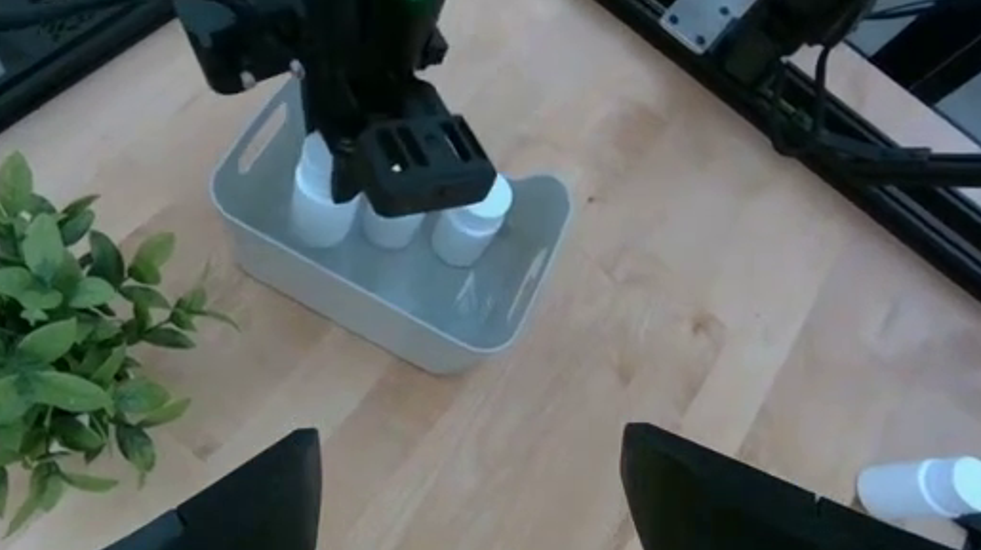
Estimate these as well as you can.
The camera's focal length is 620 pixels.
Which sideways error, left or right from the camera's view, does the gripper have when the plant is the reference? right
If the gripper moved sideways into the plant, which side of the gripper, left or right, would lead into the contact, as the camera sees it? left
